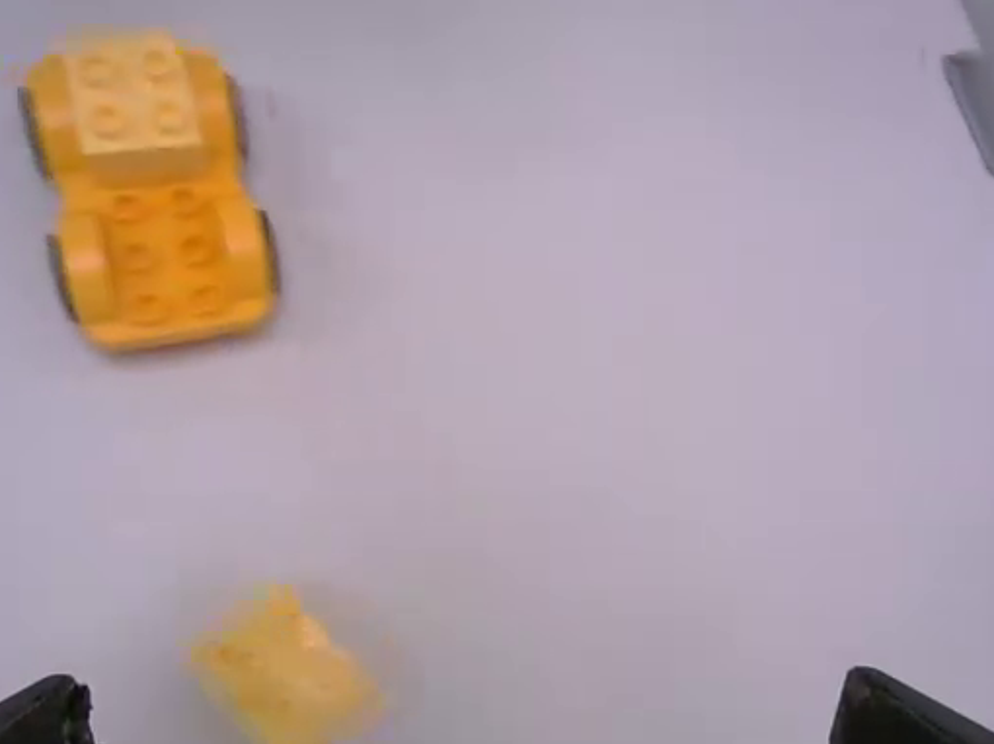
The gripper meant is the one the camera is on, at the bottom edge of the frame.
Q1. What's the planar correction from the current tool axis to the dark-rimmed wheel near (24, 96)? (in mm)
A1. left 124 / up 66

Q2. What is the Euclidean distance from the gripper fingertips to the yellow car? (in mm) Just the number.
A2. 179

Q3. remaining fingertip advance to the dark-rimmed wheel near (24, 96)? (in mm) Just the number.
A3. 164

